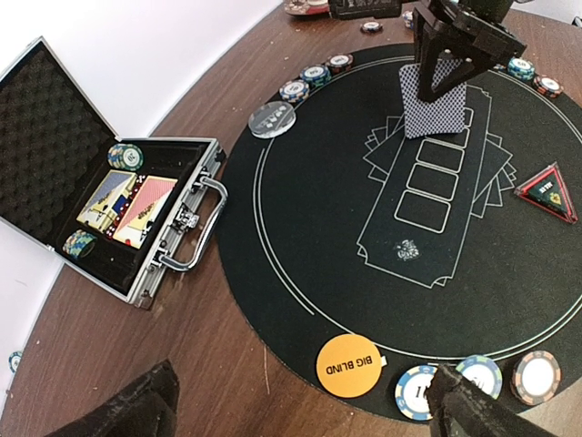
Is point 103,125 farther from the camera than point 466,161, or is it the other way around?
point 103,125
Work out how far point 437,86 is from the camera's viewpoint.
23.7 cm
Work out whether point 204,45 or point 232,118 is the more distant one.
point 204,45
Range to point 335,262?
25.8 cm
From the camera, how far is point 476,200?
25.0 cm
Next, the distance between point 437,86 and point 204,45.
47.4 cm
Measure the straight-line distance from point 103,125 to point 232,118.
20.3 cm
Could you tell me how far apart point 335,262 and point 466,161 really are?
16.9 cm
